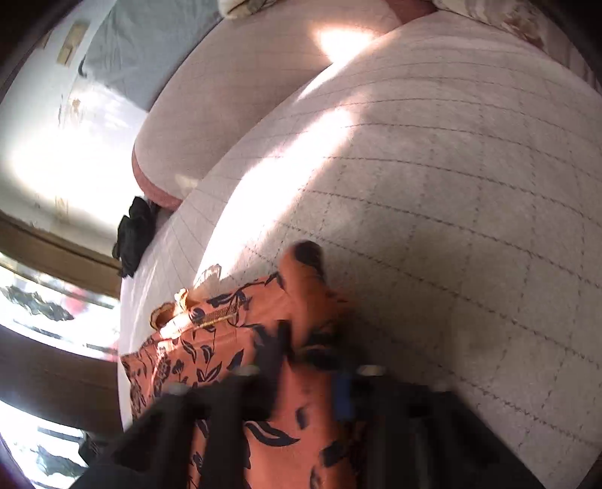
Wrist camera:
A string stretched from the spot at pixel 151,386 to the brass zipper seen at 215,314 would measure 22.1 centimeters.
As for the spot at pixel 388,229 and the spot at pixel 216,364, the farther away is the spot at pixel 216,364.
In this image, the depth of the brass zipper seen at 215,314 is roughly 20.1 centimeters.
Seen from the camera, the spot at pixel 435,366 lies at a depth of 9.3 centimeters.
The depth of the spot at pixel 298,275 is 10.8 centimeters.
